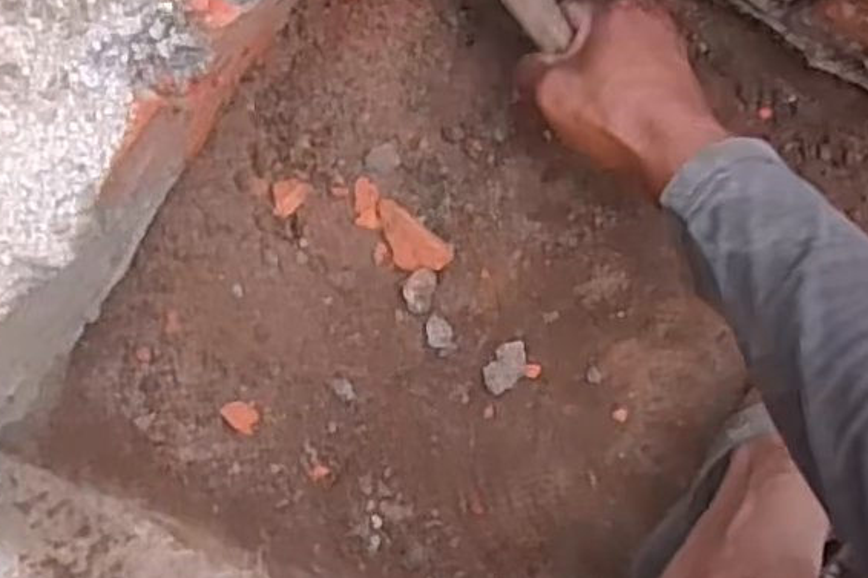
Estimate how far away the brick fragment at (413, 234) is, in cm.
60.2
